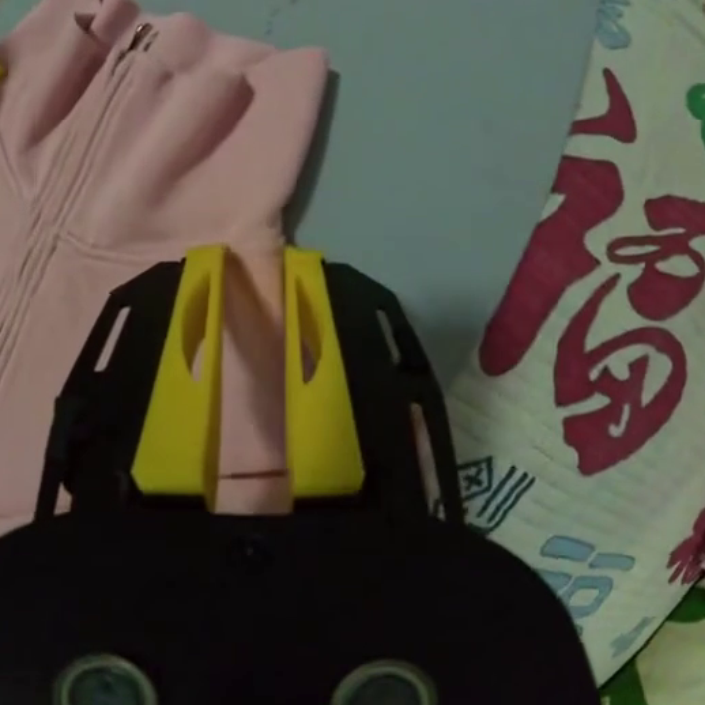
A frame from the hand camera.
Is the spot at 384,487 or is the spot at 52,193 the farther one from the camera?
spot at 52,193
Where along the depth axis is the spot at 222,181, counting from the camera? Measure in cm.
14.6
depth of the spot at 407,136
Measure in cm.
16.3
Does the camera see the spot at 242,55 from a shorter distance than the spot at 564,113? (yes/no)
yes
